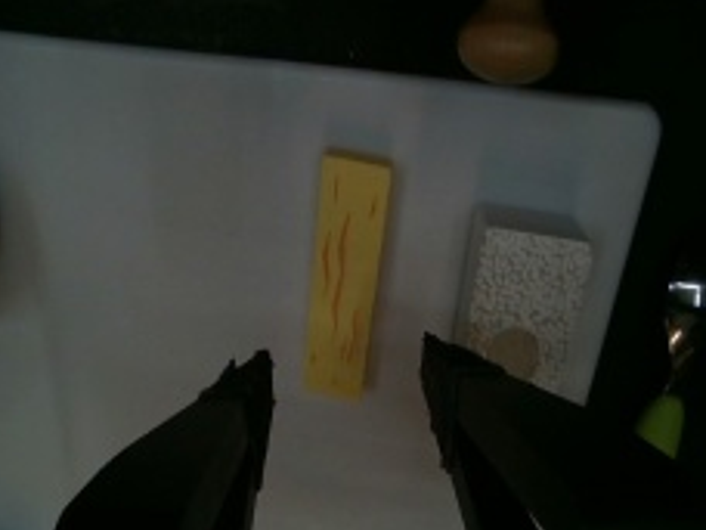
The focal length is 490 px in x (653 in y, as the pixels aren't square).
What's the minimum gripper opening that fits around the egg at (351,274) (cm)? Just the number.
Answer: 2.6
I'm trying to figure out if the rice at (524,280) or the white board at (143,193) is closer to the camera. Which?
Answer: rice
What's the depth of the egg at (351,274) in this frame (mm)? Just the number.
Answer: 193
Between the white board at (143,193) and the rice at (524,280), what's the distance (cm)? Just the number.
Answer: 15.5
